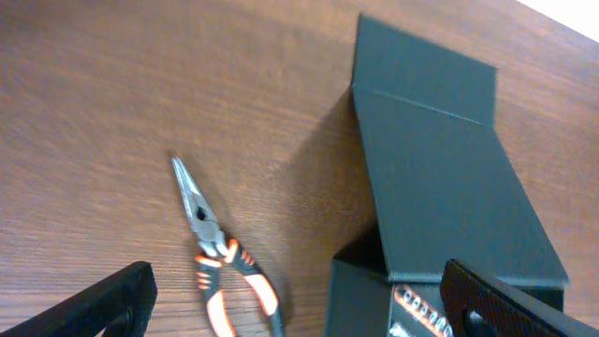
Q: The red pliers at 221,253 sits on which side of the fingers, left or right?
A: Left.
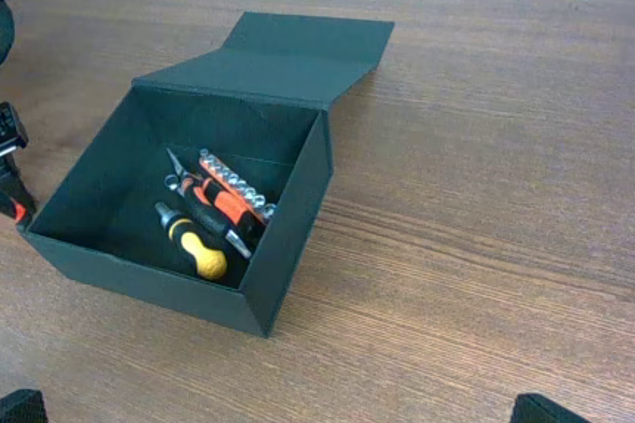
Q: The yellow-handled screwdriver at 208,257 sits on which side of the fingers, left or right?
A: Left.
